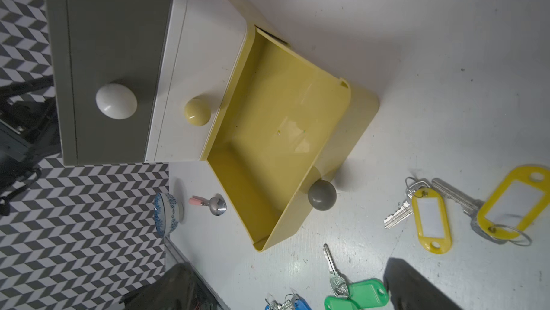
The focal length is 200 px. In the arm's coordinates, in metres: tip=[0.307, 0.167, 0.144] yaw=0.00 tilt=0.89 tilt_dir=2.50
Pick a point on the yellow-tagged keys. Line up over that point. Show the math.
Yellow-tagged keys: pixel (431, 217)
Where the gripper would land: (374, 210)
Error right in the picture: about 0.042 m
Error up in the picture: about 0.004 m
Picture right, in the arm's axes = (cos(yaw), sin(yaw)) = (cos(0.00), sin(0.00)) = (1.000, 0.000)
Picture up, in the arm's axes = (-sin(yaw), cos(yaw)) = (0.000, 1.000)
Move = error right * picture right + error up * picture up = 0.042 * (1.000, 0.000) + 0.004 * (0.000, 1.000) = (0.042, 0.004) m
Goal = tip + move = (0.307, 0.167) + (0.042, 0.004) = (0.349, 0.171) m
Distance to move = sqrt(0.042^2 + 0.004^2) = 0.042 m
Lined up to begin with (within 0.02 m)? 0.042 >= 0.02, so no
